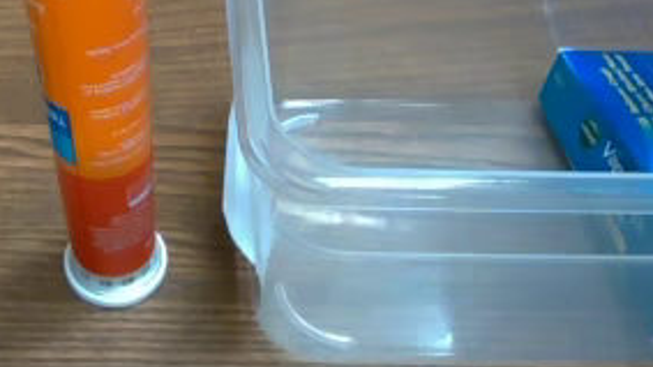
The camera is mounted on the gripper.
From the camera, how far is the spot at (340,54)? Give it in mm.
approximately 311 mm
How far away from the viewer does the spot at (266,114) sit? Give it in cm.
approximately 17.3 cm
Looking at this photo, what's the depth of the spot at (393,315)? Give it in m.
approximately 0.221 m
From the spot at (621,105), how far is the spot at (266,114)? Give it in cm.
approximately 15.8 cm
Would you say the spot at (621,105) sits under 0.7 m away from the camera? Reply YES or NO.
YES
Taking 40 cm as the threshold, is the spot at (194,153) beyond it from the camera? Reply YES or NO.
NO
